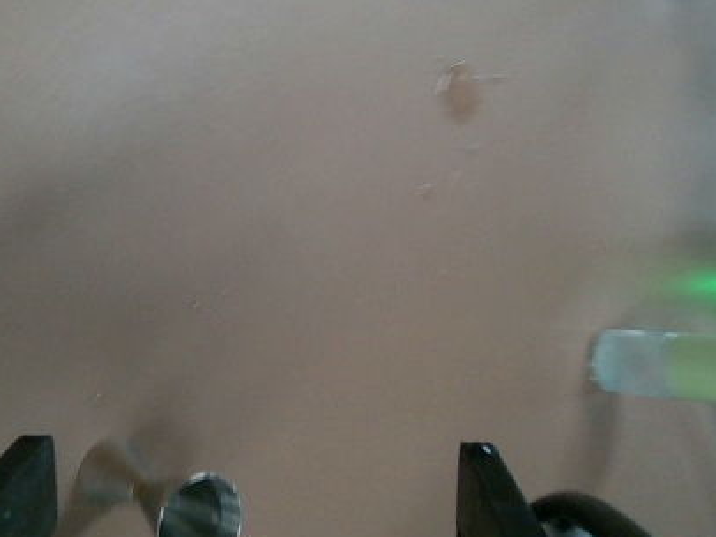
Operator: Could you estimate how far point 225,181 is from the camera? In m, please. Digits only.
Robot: 0.486
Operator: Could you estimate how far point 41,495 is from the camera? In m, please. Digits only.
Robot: 0.144
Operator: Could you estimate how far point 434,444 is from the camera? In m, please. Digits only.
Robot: 0.635
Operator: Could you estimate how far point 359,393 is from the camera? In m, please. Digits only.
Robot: 0.573
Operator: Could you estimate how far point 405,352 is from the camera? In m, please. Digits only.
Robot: 0.612
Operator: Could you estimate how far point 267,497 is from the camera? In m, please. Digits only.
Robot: 0.510
